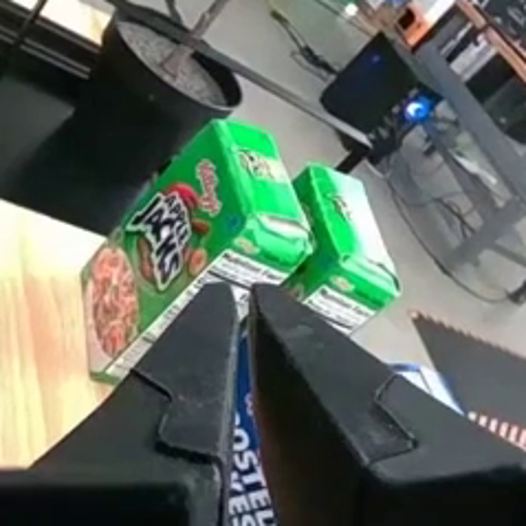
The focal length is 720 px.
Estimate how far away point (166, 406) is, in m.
0.069
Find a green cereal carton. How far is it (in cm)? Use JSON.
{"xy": [214, 227], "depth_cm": 30.7}
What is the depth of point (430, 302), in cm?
277.3
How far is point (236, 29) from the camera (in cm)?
356.0
